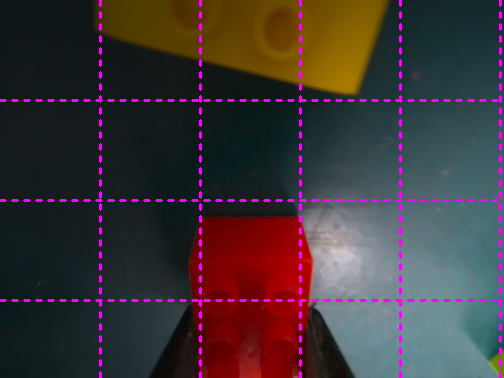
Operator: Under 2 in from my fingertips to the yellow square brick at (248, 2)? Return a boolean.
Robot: False
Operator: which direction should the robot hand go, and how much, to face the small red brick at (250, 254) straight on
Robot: Left: 0.0 in, up: 1.4 in.
